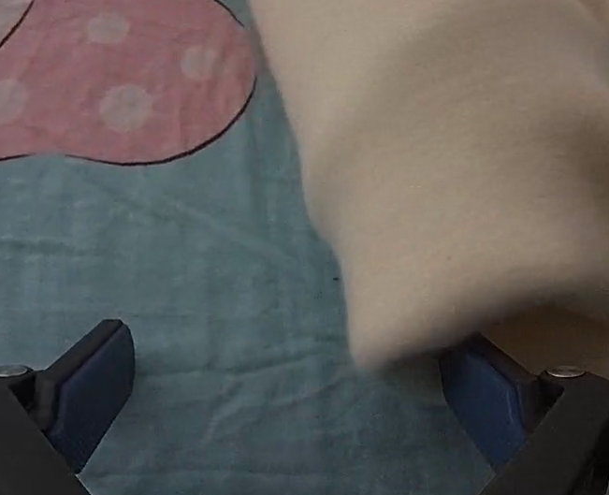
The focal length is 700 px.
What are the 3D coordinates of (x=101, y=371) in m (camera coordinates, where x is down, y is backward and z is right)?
(0.023, -0.123, -0.037)

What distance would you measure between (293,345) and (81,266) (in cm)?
5.9

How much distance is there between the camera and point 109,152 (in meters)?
0.188

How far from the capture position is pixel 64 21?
0.201 metres

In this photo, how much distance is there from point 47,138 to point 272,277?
7.3cm

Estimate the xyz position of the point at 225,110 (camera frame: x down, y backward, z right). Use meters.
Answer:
(-0.042, -0.210, -0.024)

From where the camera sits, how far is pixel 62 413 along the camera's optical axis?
10.3 cm

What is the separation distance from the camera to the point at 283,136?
0.705ft

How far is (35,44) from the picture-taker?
19.3 cm

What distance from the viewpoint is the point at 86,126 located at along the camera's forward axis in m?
0.188

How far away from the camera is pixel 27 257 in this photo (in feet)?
0.542

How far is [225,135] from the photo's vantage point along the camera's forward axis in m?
0.206

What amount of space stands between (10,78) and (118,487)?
0.117 meters

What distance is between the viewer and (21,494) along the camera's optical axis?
0.229 feet

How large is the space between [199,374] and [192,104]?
0.083 meters

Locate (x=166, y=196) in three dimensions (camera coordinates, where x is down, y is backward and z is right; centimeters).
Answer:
(-1.4, -18.9, -3.8)

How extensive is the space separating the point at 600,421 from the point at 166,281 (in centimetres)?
12.0

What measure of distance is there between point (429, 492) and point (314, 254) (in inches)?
2.94
